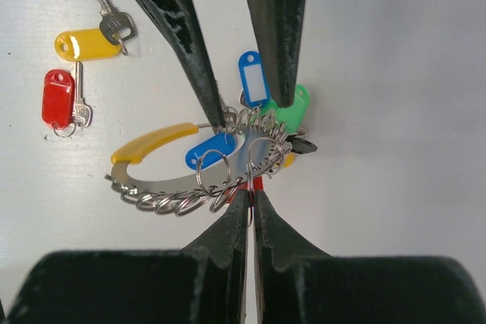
If the camera pans steadily, which direction, left or right, makes the yellow-tagged key at <82, 45> drop out of view soonest?
right
Reading the image from right to left, which do you come to first, the yellow-tagged key at <82, 45> or the blue tag at <252, 75>?
the blue tag
Sliding the red tag at <55, 107> straight sideways in the image until it meets the blue tag at <252, 75>, which direction would it travel: right or left?
right
Seen from the camera, which direction should I sweep my arm to get from the red tag at <55, 107> over to the green tag at <294, 116>: left or right?
right
